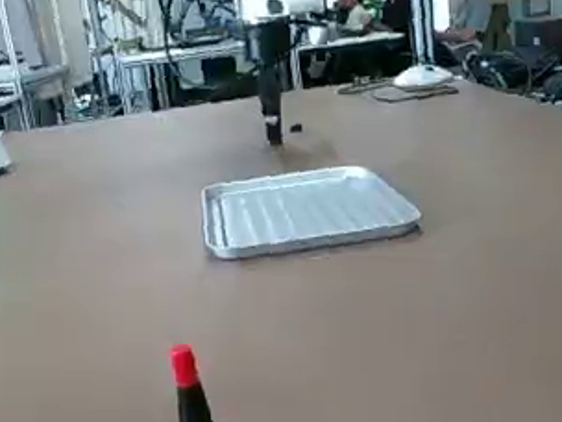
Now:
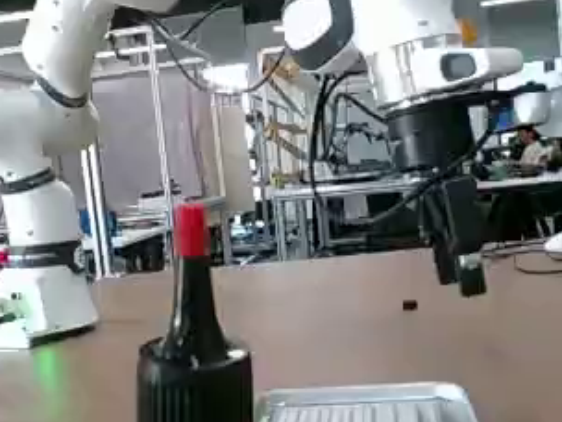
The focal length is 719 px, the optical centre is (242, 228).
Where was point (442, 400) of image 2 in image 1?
[350, 177]
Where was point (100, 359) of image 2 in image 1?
[33, 188]
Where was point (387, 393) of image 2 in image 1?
[307, 177]
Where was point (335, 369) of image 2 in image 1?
[253, 171]
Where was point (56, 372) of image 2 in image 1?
out of view
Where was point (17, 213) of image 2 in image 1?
out of view
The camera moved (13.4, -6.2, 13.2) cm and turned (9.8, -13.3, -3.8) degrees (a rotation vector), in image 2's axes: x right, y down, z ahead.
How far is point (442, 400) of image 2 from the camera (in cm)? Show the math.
Match in image 1: (350, 177)
Lens distortion: small
Without the rotation = (350, 177) rotated by (-9.8, 13.3, 3.8) degrees = (530, 315)
Parallax in x = 530 - 442 = 88 px
Pixels from centre = 530 - 242 = 288 px
Depth = (focal length * move right - pixels from centre * move ahead) / parallax = (719 * 13.4 - 288 * 13.2) / 88 = (9634.6 - 3801.6) / 88 = 5833 / 88 = 66.3 cm
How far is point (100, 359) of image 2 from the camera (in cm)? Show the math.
Match in image 1: (33, 188)
Lens distortion: small
Without the rotation = (33, 188) rotated by (-9.8, 13.3, 3.8) degrees = (204, 303)
Parallax in x = 204 - 100 = 104 px
Pixels from centre = 204 - 242 = -38 px
Depth = (focal length * move right - pixels from centre * move ahead) / parallax = (719 * 13.4 - (-38) * 13.2) / 104 = (9634.6 - (-501.6)) / 104 = 10136.2 / 104 = 97.5 cm
